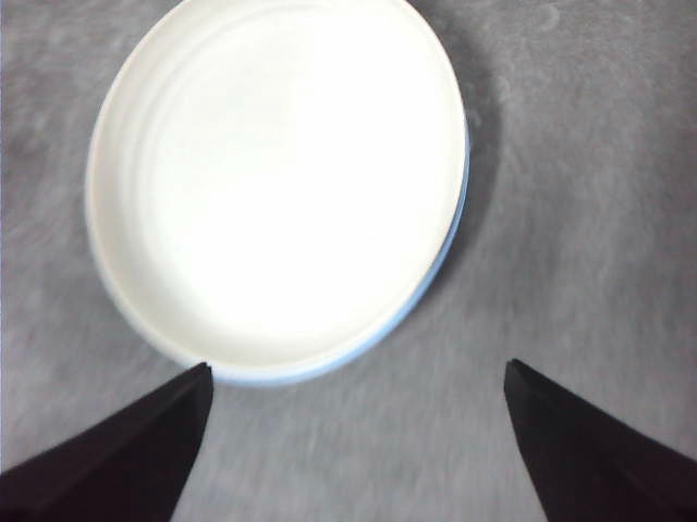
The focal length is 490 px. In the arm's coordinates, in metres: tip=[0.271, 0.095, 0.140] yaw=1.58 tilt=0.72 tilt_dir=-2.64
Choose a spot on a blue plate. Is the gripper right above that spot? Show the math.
Blue plate: pixel (376, 250)
Spot straight below the gripper: (452, 382)
Gap right in the picture ≈ -0.032 m
Gap up in the picture ≈ 0.062 m
Picture right, in the arm's axes = (cos(yaw), sin(yaw)) = (cos(1.58), sin(1.58)) = (-0.009, 1.000)
Picture up, in the arm's axes = (-sin(yaw), cos(yaw)) = (-1.000, -0.009)
Move = gap right × picture right + gap up × picture up = -0.032 × (-0.009, 1.000) + 0.062 × (-1.000, -0.009) = (-0.062, -0.033) m
Target = tip + move = (0.271, 0.095) + (-0.062, -0.033) = (0.209, 0.062) m
Distance to move = √((-0.062)² + (-0.033)²) = 0.070 m
Lined up (within 0.02 m)? 0.070 ≥ 0.02, so no
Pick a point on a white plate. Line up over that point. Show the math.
White plate: pixel (283, 174)
Spot straight below the gripper: (452, 382)
Gap right in the picture ≈ -0.084 m
Gap up in the picture ≈ 0.109 m
Picture right, in the arm's axes = (cos(yaw), sin(yaw)) = (cos(1.58), sin(1.58)) = (-0.009, 1.000)
Picture up, in the arm's axes = (-sin(yaw), cos(yaw)) = (-1.000, -0.009)
Move = gap right × picture right + gap up × picture up = -0.084 × (-0.009, 1.000) + 0.109 × (-1.000, -0.009) = (-0.108, -0.085) m
Target = tip + move = (0.271, 0.095) + (-0.108, -0.085) = (0.163, 0.010) m
Distance to move = √((-0.108)² + (-0.085)²) = 0.137 m
Lined up already (within 0.02 m)? 0.137 ≥ 0.02, so no
